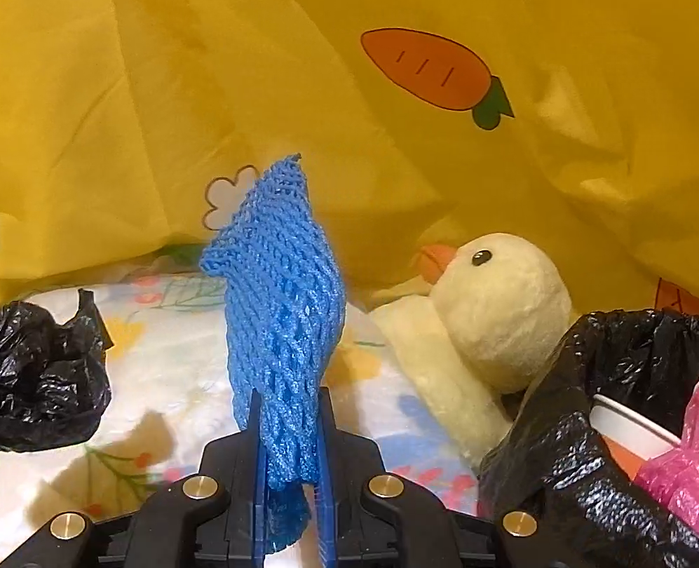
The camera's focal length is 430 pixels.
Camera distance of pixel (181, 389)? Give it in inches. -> 10.6 inches.
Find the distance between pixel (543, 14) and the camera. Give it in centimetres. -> 30.0 centimetres.
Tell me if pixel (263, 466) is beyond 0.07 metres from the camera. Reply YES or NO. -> YES.
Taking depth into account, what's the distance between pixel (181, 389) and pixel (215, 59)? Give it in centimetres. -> 26.4 centimetres.
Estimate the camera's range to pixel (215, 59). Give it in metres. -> 0.314 metres.
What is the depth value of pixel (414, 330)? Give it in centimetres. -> 37.0 centimetres.
